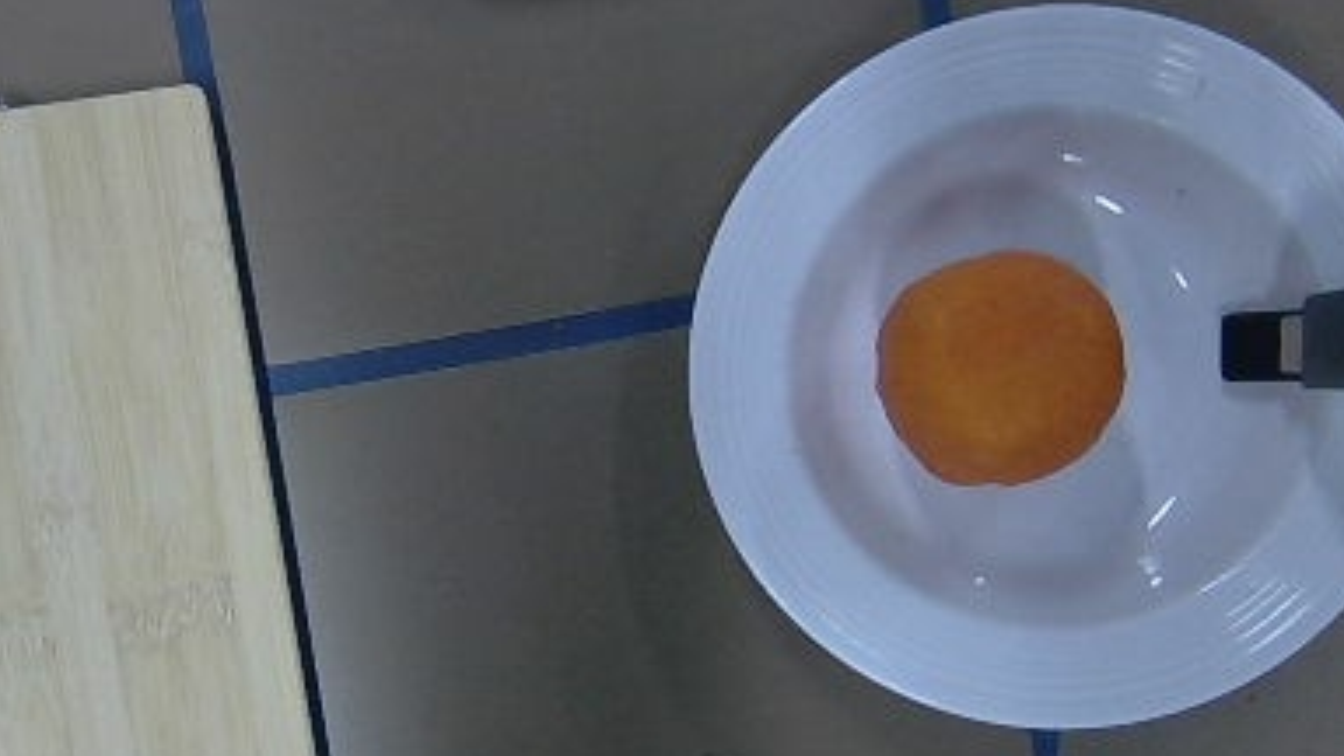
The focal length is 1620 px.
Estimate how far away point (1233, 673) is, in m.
0.526
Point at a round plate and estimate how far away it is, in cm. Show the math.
Pixel: (1104, 138)
Endpoints: (1062, 8), (1062, 726)
Apparent size = 726 - 8 = 718 px
True size ≈ 22.7 cm
Distance from the camera = focal length × true size / apparent size = 1620 × 22.7 / 718 = 51.2 cm
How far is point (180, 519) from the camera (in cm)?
51.4
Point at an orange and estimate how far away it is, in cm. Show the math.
Pixel: (1002, 348)
Endpoints: (880, 369), (1121, 369)
Apparent size = 1121 - 880 = 241 px
True size ≈ 7.1 cm
Distance from the camera = focal length × true size / apparent size = 1620 × 7.1 / 241 = 47.7 cm
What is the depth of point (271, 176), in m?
0.522
